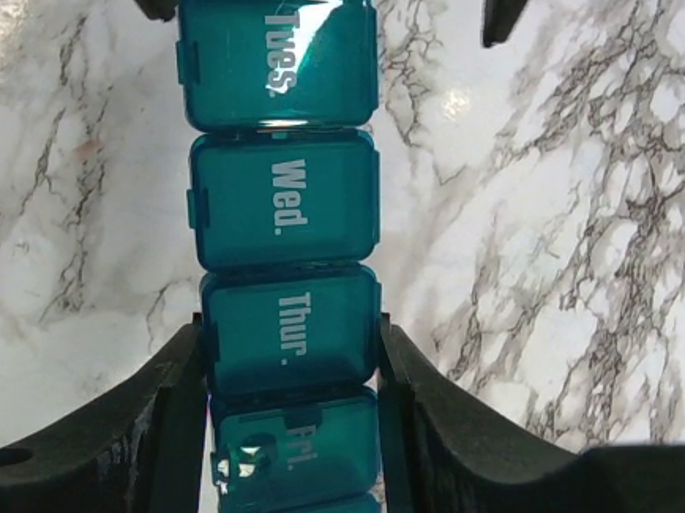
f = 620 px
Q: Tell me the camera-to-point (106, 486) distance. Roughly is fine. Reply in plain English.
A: Its depth is about 7 centimetres.
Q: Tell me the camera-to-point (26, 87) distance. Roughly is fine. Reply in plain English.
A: Its depth is about 25 centimetres.
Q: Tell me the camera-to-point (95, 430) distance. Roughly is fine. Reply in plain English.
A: Its depth is about 9 centimetres.
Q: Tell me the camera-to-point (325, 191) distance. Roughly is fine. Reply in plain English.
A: Its depth is about 13 centimetres.
